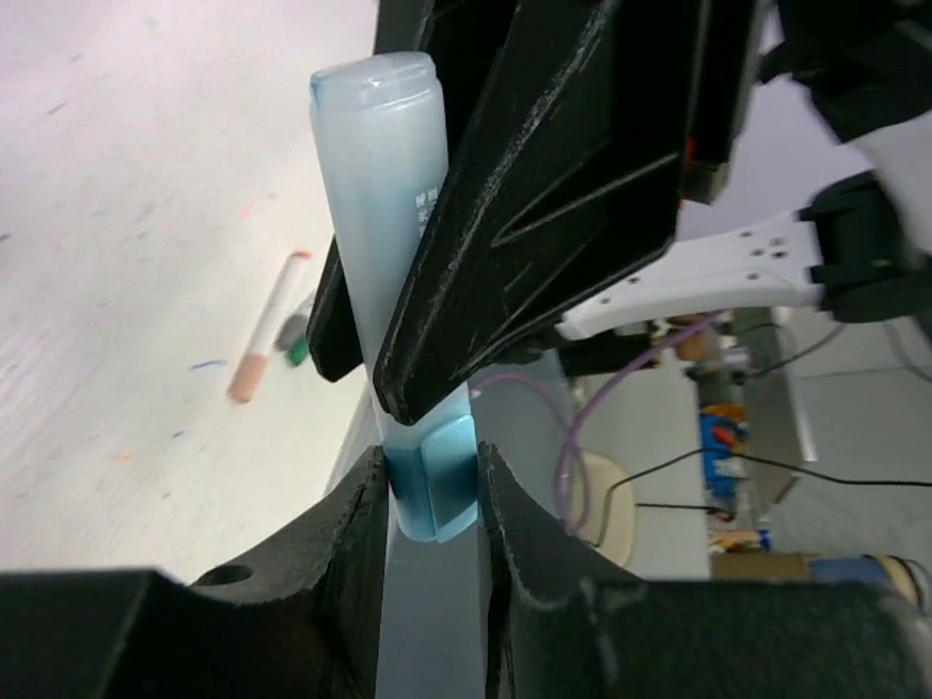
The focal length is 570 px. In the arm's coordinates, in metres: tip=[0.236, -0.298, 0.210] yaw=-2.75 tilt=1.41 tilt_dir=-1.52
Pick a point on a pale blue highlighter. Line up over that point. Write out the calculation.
Pale blue highlighter: at (376, 108)
Going straight down, the gripper lands at: (3, 489)
Offset right in the picture ≈ -0.076 m (as if seen from straight overhead; perspective puts the point's pixel right of the landing spot)
Offset up in the picture ≈ 0.034 m
Picture right, in the arm's axes = (cos(yaw), sin(yaw)) = (cos(-2.75), sin(-2.75)) = (-0.924, -0.382)
Picture up, in the arm's axes = (-sin(yaw), cos(yaw)) = (0.382, -0.924)
Move = offset right × picture right + offset up × picture up = -0.076 × (-0.924, -0.382) + 0.034 × (0.382, -0.924) = (0.083, -0.002) m
Target = tip + move = (0.236, -0.298) + (0.083, -0.002) = (0.319, -0.300) m
Length of the move = √(0.083² + (-0.002)²) = 0.083 m
Lined up before moving (within 0.02 m)? 0.083 ≥ 0.02, so no
